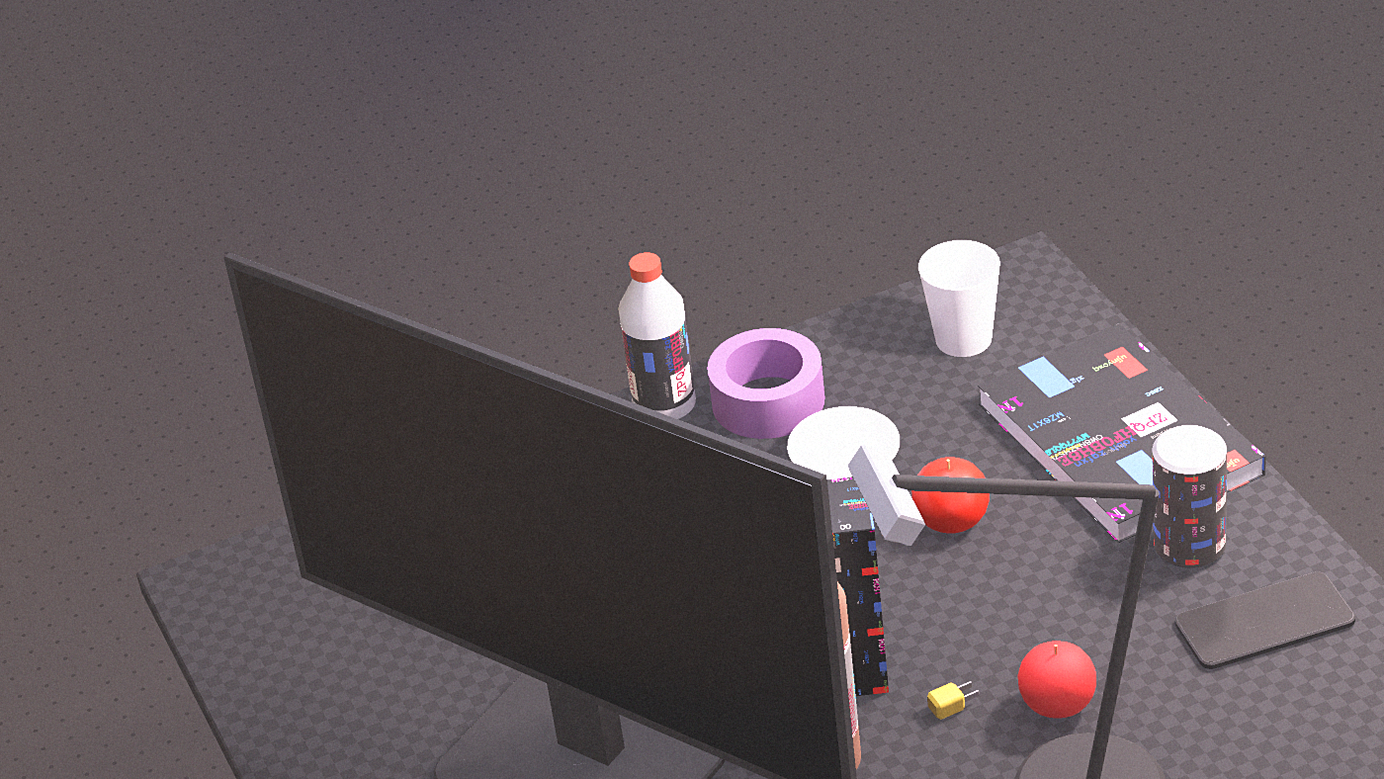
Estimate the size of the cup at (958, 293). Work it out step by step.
True size ≈ 11.5 cm
Endpoints: (958, 240), (958, 356)
Size in the image = 356 − 240 = 116 px
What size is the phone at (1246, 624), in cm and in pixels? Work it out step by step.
True size ≈ 14.9 cm
Endpoints: (1187, 643), (1341, 596)
Size in the image = √((1341 − 1187)² + (643 − 596)²) = 161 px
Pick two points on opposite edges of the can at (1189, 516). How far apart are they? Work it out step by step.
True size ≈ 13.3 cm
Endpoints: (1189, 425), (1189, 567)
Size in the image = 567 − 425 = 142 px
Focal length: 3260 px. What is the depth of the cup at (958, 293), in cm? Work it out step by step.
Distance from the camera = focal length × true size ÷ size in the image = 3260 × 11.5 ÷ 116 = 323.2 cm
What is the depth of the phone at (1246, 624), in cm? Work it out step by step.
Distance from the camera = focal length × true size ÷ size in the image = 3260 × 14.9 ÷ 161 = 301.7 cm
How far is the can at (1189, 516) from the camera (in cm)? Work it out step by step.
Distance from the camera = focal length × true size ÷ size in the image = 3260 × 13.3 ÷ 142 = 305.3 cm
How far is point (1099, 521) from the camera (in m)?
3.03
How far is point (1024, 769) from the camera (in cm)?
277.4
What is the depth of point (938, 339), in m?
3.23
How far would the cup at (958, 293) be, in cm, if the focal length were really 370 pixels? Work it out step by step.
Distance from the camera = focal length × true size ÷ size in the image = 370 × 11.5 ÷ 116 = 36.7 cm
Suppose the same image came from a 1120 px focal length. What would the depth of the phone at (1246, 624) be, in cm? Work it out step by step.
Distance from the camera = focal length × true size ÷ size in the image = 1120 × 14.9 ÷ 161 = 103.7 cm
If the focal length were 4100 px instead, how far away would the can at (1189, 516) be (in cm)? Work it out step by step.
Distance from the camera = focal length × true size ÷ size in the image = 4100 × 13.3 ÷ 142 = 384.0 cm
